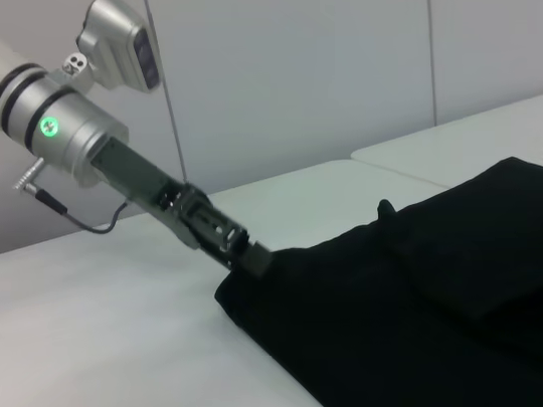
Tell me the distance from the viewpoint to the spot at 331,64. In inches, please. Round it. Approximately 34 inches
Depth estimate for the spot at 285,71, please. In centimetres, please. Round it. Approximately 85 centimetres
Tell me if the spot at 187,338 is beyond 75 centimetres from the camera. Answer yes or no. No
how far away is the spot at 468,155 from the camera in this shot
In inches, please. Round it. Approximately 30 inches
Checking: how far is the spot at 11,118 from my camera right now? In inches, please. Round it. Approximately 18 inches
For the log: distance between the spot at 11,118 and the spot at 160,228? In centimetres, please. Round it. Approximately 26 centimetres
